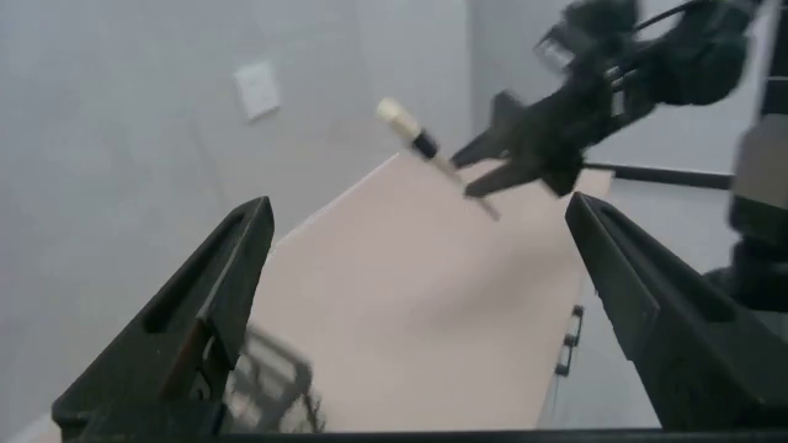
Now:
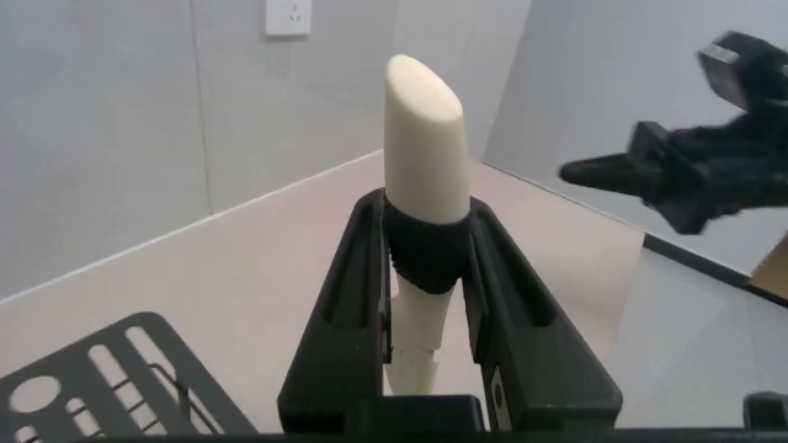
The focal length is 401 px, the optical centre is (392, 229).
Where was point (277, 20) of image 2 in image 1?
[254, 105]
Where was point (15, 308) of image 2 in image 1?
hidden
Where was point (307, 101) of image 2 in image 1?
[296, 154]
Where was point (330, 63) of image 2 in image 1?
[304, 119]
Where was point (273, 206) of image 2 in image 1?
[297, 242]
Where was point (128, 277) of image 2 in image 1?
hidden
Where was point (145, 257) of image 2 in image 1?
hidden
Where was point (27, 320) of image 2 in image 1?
hidden
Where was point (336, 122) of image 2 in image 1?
[326, 162]
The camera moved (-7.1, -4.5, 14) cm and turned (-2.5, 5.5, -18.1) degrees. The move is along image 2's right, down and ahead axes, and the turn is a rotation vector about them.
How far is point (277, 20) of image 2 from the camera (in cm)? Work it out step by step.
Match in image 1: (254, 105)
Lens distortion: small
Corrected for the turn = (254, 105) rotated by (2.5, -5.5, 18.1) degrees = (259, 36)
Shift in x = 259 - 277 = -18 px
Pixels from centre = 259 - 392 = -133 px
Depth = (focal length · move right - pixels from centre · move ahead) / shift = (401 · (-7.1) - (-133) · 14) / (-18) = (-2847.1 - (-1862)) / (-18) = -985.1 / (-18) = 54.7 cm
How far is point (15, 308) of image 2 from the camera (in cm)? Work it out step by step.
Match in image 1: hidden, so can't triangulate
Estimated depth ≈ 43.1 cm
